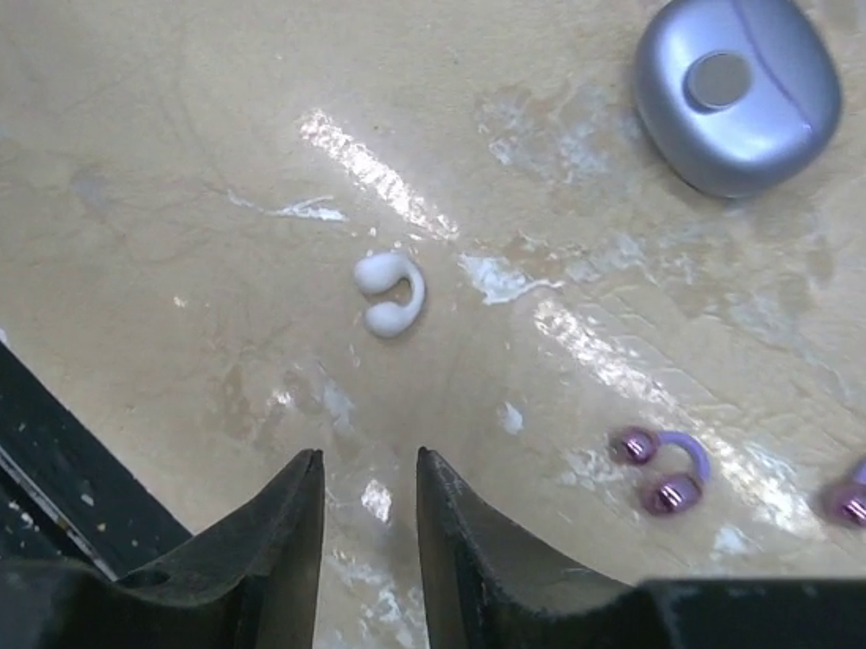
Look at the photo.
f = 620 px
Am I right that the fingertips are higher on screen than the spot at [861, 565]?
Yes.

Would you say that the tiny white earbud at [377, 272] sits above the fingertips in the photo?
Yes.

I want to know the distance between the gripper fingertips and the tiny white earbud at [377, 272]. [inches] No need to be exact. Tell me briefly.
The straight-line distance between the gripper tips and the tiny white earbud at [377, 272] is 3in.

